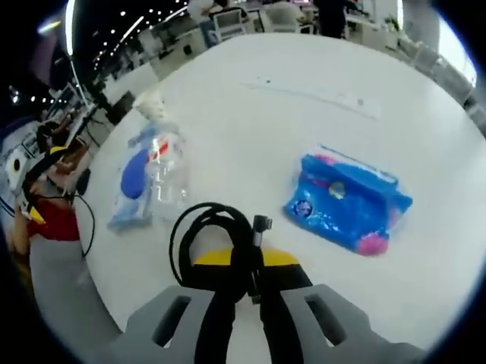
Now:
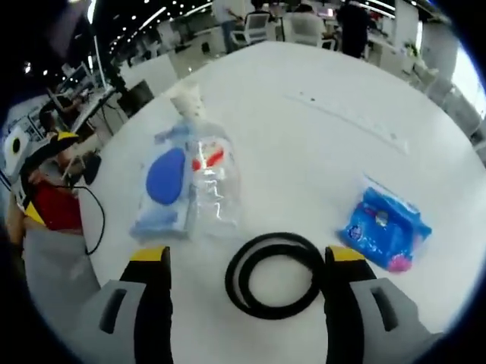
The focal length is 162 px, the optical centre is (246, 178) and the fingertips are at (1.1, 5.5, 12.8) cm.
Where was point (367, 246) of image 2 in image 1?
[321, 224]
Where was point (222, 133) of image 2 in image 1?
[175, 129]
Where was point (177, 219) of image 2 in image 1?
[138, 209]
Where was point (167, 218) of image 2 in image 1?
[132, 209]
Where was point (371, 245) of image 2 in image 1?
[326, 223]
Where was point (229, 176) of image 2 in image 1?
[177, 166]
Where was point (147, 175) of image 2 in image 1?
[122, 176]
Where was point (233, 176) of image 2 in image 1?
[181, 165]
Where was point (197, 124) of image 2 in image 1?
[162, 125]
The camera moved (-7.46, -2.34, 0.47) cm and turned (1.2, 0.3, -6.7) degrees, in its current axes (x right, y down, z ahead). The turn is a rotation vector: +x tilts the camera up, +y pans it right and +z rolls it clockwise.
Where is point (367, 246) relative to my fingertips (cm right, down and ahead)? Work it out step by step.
Same point in image 1: (321, 224)
Lens distortion: too large to triangulate
Depth by eye: about 13.7 cm
Right of the camera: about 14.2 cm
Down from the camera: about 8.0 cm
From the fingertips = (right, down, depth) - fingertips = (14.2, 8.0, 13.7) - (1.1, 5.5, 12.8) = (13.1, 2.5, 0.9) cm
Between the fingers? no
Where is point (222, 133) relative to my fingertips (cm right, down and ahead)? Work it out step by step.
Same point in image 1: (175, 129)
Lens distortion: too large to triangulate
Depth by eye: about 23.9 cm
Right of the camera: about -3.7 cm
Down from the camera: about -6.9 cm
From the fingertips = (right, down, depth) - fingertips = (-3.7, -6.9, 23.9) - (1.1, 5.5, 12.8) = (-4.8, -12.4, 11.1) cm
Between the fingers? no
